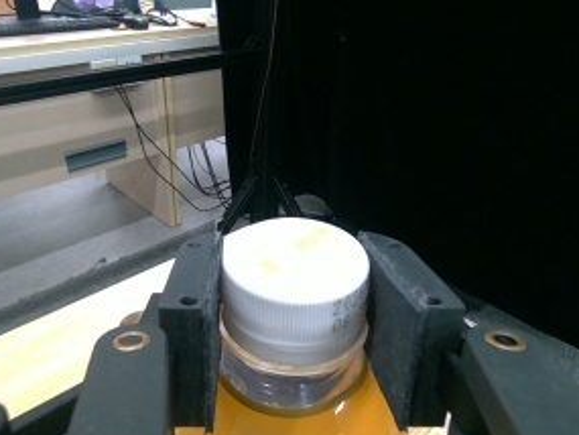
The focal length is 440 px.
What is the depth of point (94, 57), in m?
1.279
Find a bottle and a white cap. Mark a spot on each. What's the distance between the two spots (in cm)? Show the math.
Bottle: pixel (307, 433), depth ≈ 8.5 cm
White cap: pixel (295, 261), depth ≈ 8.9 cm
Difference across the image ≈ 3.3 cm
Depth difference = 8.9 - 8.5 = 0.4 cm
Distance = sqrt(difference across the image^2 + depth difference^2) = sqrt(3.3^2 + 0.4^2) = 3.3 cm
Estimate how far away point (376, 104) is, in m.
1.337
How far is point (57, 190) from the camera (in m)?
2.085
